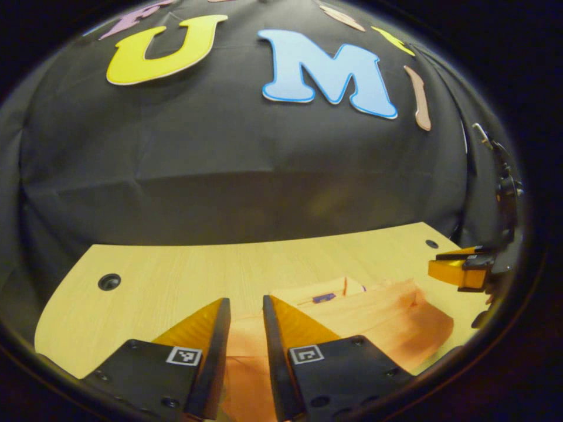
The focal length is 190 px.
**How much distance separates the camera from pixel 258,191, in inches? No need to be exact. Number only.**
16

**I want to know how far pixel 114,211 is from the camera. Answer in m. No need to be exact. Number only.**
0.33

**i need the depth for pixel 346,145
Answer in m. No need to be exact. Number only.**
0.42

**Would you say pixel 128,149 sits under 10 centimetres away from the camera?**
no

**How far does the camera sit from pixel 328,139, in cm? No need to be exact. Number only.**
40

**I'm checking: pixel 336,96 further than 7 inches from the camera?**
yes

